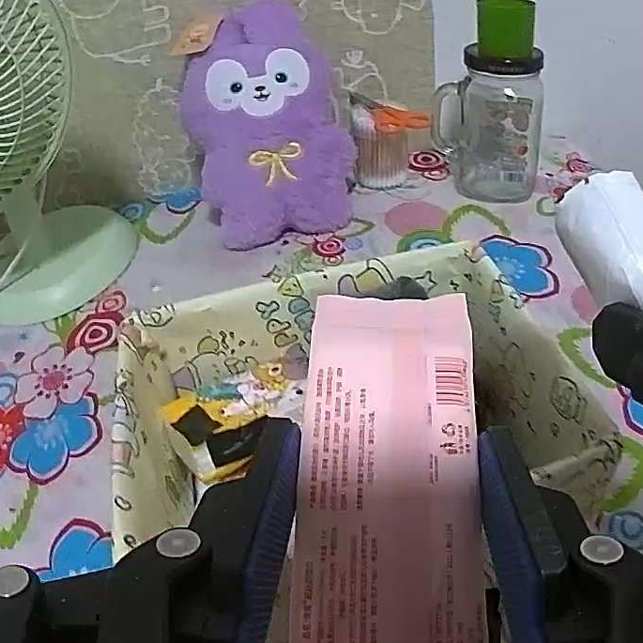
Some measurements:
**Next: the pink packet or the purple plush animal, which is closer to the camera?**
the pink packet

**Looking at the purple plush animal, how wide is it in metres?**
about 0.122 metres

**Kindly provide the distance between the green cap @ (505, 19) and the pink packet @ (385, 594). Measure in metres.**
about 0.457 metres

